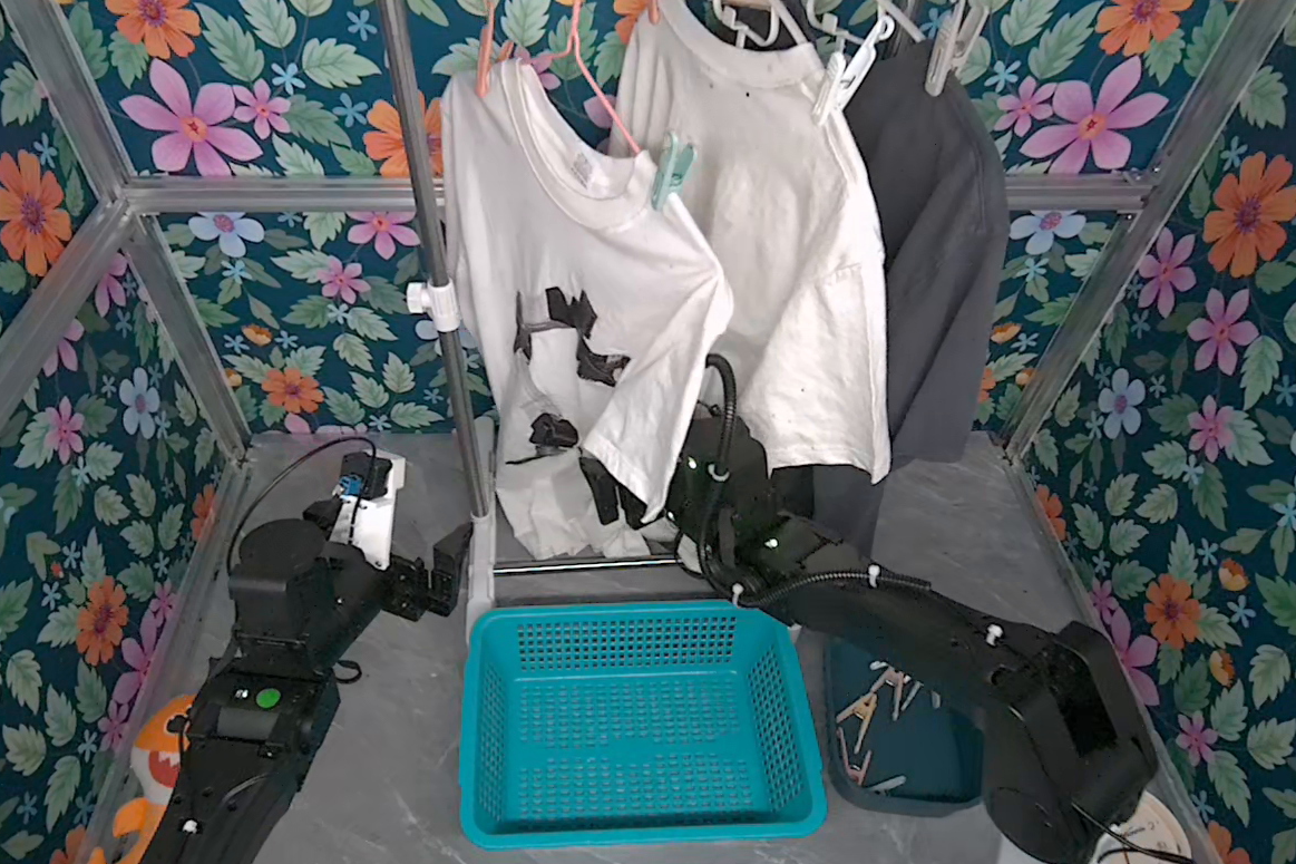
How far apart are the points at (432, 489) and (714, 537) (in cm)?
58.9
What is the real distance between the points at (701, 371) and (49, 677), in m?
0.748
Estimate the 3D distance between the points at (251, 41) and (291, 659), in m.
0.652
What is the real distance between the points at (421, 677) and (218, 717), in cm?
44.9
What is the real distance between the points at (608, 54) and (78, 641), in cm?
85.1
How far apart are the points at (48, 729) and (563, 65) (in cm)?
88.1
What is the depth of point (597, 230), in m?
0.688
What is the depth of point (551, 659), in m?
0.953
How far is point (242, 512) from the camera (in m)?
1.154
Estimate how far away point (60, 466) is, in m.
0.885
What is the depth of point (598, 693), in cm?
96.5
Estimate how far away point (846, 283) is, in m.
0.610
